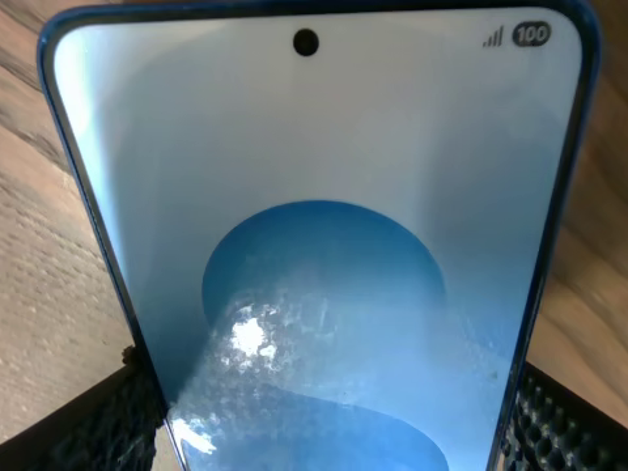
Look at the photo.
Which sits further from the lens, the surface at (267, 35) or the surface at (85, 334)?
=> surface at (85, 334)
Which sits further from the lens, the phone at pixel (317, 196) or the surface at (319, 452)?
=> surface at (319, 452)
Which sits further from the lens, the surface at (254, 80) or the surface at (353, 440)?
=> surface at (353, 440)
does the surface at (18, 51) sit further than 0.04m away from the lens
True or false?
=> true
How much distance separates the camera from the surface at (458, 306) (metres)? Leave out the unit.
=> 0.076
